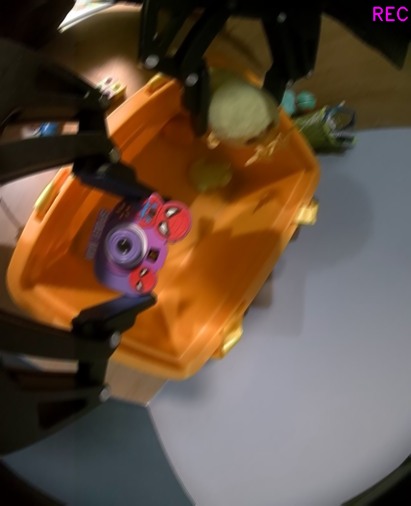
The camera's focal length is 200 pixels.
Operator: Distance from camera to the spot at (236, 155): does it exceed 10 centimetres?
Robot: yes
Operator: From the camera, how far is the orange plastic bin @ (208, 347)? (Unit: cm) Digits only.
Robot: 18.2
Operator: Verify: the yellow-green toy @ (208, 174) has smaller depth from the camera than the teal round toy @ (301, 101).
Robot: yes
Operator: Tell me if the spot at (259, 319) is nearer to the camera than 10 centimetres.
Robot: no
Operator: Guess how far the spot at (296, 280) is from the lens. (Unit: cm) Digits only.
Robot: 24.4
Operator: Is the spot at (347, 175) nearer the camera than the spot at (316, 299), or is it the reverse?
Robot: spot at (316, 299)
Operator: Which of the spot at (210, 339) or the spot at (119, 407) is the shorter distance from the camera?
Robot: spot at (210, 339)
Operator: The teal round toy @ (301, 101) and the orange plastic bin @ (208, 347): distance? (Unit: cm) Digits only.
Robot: 54.3
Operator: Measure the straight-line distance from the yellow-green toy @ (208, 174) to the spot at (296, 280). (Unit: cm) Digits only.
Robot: 19.7
